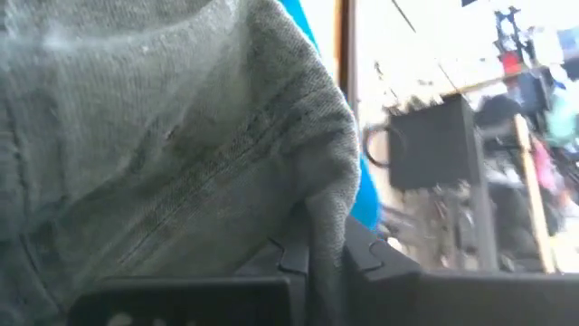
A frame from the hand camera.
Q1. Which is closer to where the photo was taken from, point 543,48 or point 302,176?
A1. point 302,176

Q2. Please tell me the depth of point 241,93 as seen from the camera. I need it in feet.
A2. 0.3

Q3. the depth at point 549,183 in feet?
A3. 6.3

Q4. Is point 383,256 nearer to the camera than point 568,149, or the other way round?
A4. point 383,256

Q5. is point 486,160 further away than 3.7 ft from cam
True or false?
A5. true

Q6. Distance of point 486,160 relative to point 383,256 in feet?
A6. 8.2

